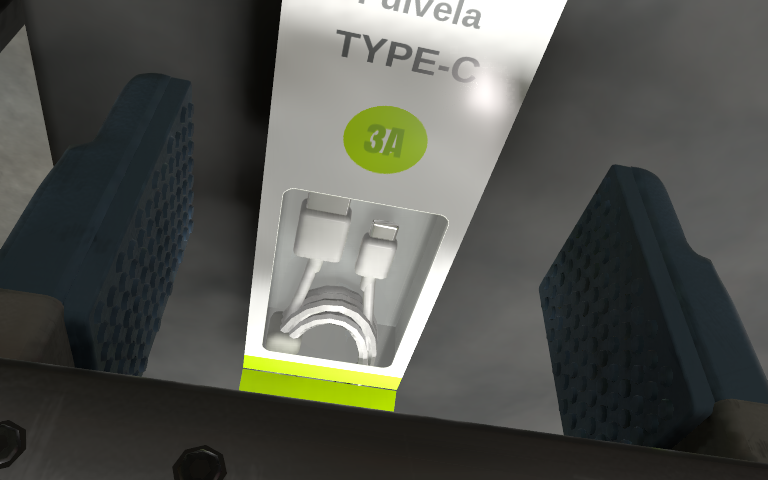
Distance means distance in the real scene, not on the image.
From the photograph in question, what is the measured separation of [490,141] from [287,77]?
46 mm

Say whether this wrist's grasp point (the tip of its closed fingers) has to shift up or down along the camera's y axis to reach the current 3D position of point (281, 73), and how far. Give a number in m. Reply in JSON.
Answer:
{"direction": "up", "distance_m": 0.026}

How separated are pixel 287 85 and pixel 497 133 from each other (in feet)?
0.153

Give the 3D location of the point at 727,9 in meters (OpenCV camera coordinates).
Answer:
(0.079, -0.053, 0.149)

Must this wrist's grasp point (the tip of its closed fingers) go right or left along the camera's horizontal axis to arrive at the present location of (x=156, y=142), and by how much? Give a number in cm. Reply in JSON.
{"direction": "left", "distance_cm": 3.6}

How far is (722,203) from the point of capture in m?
0.192

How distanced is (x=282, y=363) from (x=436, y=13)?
0.129m

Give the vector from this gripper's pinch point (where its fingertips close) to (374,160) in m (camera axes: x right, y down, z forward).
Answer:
(-0.003, -0.010, 0.019)

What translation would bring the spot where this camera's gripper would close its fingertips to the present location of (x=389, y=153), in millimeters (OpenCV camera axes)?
(0, -11, 17)

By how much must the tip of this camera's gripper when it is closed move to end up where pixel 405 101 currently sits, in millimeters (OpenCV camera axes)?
(4, -21, 7)

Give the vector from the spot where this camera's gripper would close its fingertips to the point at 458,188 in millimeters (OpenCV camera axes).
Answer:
(17, -4, 24)

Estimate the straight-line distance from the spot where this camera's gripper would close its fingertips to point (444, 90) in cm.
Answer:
2.6

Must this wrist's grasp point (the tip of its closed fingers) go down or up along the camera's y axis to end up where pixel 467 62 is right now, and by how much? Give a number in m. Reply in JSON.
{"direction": "up", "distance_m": 0.027}

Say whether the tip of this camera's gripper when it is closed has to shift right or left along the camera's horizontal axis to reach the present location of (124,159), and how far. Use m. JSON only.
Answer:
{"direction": "left", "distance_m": 0.039}

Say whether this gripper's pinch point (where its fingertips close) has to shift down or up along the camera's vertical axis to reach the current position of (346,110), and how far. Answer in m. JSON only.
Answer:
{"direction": "up", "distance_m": 0.019}

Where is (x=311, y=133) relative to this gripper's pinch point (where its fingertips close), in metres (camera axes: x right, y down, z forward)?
(-0.017, -0.015, 0.014)

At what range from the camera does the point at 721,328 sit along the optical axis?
97 millimetres

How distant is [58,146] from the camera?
0.185 metres

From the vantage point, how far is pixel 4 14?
0.416 meters

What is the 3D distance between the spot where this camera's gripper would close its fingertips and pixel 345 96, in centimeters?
2.5
